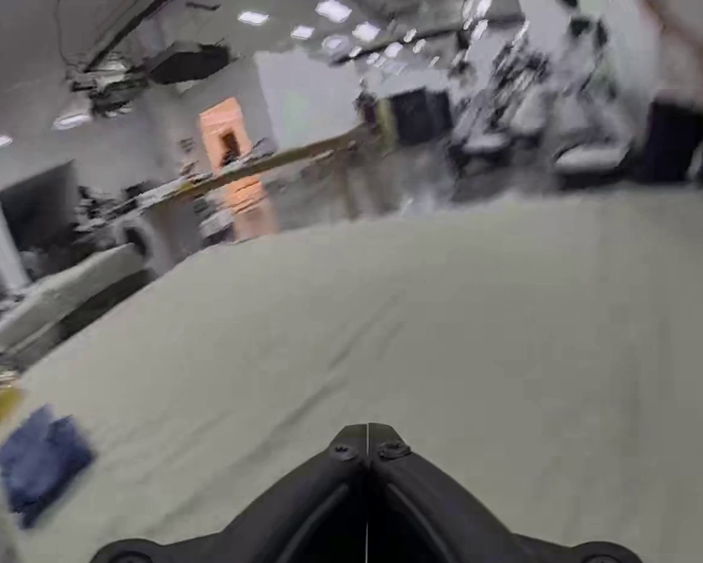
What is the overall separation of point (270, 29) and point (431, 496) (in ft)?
28.231

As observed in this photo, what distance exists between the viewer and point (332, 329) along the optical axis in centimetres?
54.3

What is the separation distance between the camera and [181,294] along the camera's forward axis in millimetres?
971

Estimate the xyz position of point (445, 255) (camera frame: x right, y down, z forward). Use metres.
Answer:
(0.193, -0.053, 0.686)

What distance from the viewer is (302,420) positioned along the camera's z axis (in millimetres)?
373

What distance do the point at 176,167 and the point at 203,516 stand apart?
8220mm

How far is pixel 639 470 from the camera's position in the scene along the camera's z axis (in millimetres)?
189

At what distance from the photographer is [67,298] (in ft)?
4.870

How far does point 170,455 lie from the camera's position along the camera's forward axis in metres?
0.356

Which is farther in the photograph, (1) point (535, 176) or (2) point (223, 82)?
(2) point (223, 82)

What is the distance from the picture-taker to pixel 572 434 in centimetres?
25.2

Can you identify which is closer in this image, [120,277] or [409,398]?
[409,398]

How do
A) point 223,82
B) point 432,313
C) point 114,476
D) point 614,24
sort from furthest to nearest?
1. point 223,82
2. point 614,24
3. point 432,313
4. point 114,476

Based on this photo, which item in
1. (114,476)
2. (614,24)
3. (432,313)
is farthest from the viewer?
(614,24)

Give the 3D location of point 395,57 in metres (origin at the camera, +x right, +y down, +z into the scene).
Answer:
(0.912, -4.920, 6.478)

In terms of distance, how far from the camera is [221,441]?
36.7 centimetres

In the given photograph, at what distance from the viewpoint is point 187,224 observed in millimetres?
2809

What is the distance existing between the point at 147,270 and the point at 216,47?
20.568ft

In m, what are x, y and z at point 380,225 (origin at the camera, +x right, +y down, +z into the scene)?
(0.086, -0.170, 1.026)

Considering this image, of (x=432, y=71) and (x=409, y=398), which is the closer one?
(x=409, y=398)

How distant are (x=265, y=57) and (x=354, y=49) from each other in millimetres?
2031

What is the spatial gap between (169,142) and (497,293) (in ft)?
27.099

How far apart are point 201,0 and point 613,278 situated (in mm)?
8570
